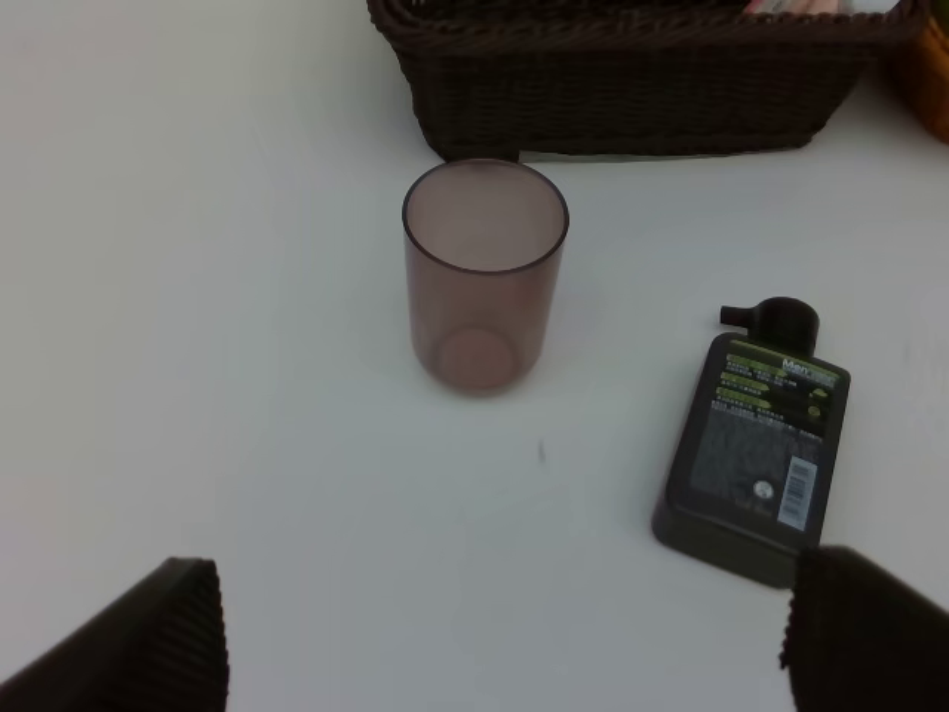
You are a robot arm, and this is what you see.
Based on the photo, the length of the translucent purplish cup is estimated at 4.3 inches.
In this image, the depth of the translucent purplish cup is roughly 13.9 inches.
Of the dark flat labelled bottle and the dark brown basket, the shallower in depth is the dark flat labelled bottle.
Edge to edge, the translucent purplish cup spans 2.6 inches.
